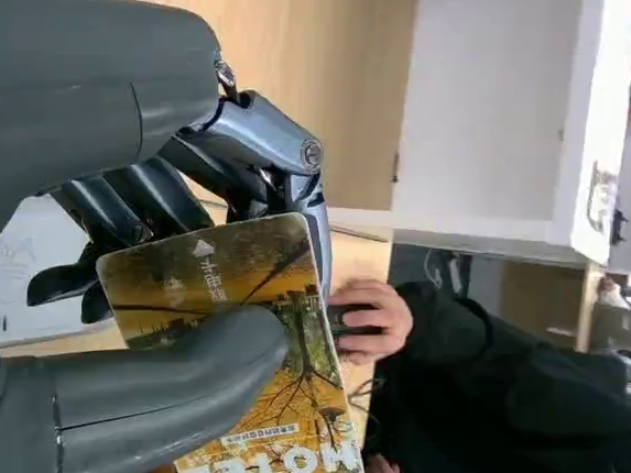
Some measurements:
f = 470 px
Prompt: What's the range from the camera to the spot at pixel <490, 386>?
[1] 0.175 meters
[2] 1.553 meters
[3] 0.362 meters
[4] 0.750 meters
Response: [4] 0.750 meters

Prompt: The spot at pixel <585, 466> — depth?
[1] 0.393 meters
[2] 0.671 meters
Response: [2] 0.671 meters

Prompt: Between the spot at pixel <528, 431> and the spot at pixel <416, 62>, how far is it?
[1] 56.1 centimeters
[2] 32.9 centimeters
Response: [1] 56.1 centimeters

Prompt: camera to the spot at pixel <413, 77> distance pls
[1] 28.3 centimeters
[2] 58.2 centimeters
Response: [2] 58.2 centimeters

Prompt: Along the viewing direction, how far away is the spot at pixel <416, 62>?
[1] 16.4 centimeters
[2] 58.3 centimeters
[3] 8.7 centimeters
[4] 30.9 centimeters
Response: [2] 58.3 centimeters

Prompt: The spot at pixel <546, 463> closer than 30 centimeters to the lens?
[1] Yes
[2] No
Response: [2] No

